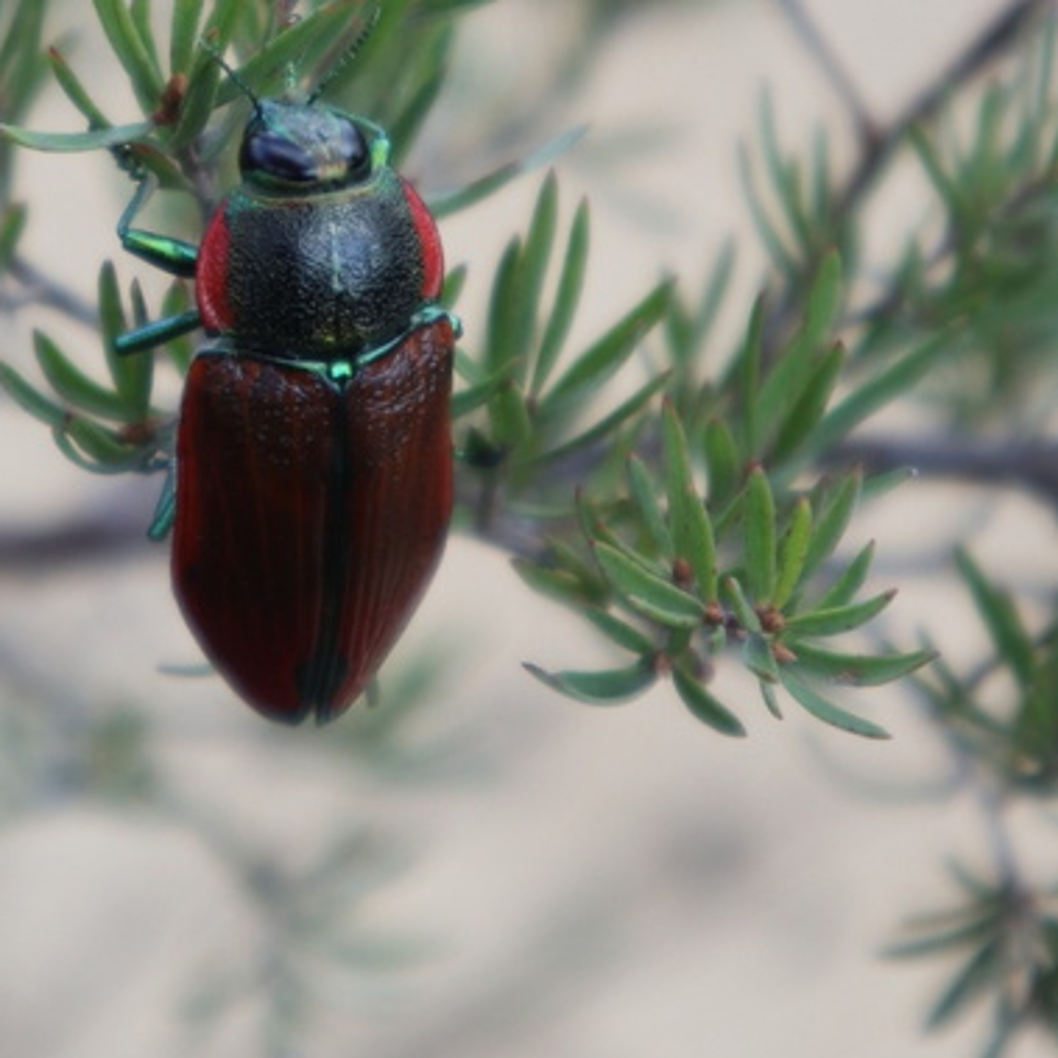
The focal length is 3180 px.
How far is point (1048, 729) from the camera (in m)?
0.205
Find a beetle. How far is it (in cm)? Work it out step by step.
Position in the image: (305, 411)
Edge pixels: (300, 718), (316, 96)
Span in the image = √((316 − 300)² + (718 − 96)²) = 622 px
Actual span ≈ 3.7 cm
Distance = focal length × actual span / span in the image = 3180 × 3.7 / 622 = 18.9 cm
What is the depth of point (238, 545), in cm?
19.3
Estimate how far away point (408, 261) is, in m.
0.190
